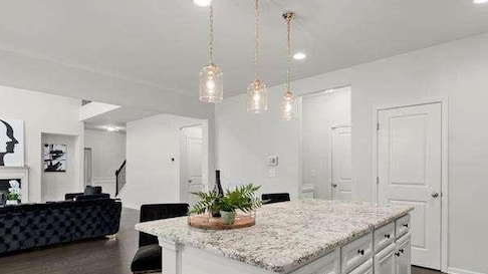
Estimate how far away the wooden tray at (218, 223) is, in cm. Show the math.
Endpoints: (187, 222), (255, 221)
Actual span ≈ 39.6 cm
Span in the image = √((255 − 187)² + (222 − 221)²) = 68 px
Focal length ≈ 300 px
Distance from the camera = focal length × actual span ÷ span in the image = 300 × 39.6 ÷ 68 = 174.7 cm
